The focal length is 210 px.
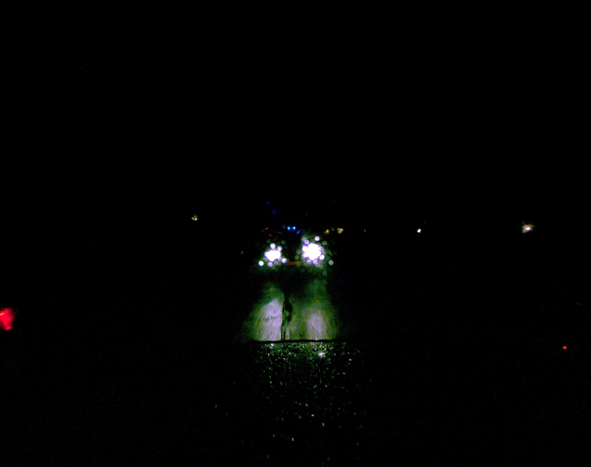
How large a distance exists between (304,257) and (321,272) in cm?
161

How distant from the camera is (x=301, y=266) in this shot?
24.0ft

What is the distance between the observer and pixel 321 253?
16.1 m

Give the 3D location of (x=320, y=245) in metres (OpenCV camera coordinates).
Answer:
(2.88, 1.22, 25.01)

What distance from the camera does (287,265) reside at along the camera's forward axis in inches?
279

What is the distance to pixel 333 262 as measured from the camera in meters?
11.3

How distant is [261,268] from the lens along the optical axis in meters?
10.2

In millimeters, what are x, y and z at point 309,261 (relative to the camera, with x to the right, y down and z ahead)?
(475, 990, 7886)

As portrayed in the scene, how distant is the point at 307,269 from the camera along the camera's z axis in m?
7.32

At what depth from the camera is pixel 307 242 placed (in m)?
9.11

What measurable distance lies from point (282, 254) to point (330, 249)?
42.2ft

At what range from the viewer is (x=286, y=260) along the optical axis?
292 inches

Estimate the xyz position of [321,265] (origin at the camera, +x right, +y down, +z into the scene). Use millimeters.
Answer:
(1241, 1478, 10251)

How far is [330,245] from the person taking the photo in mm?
26031

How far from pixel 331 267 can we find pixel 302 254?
292 centimetres
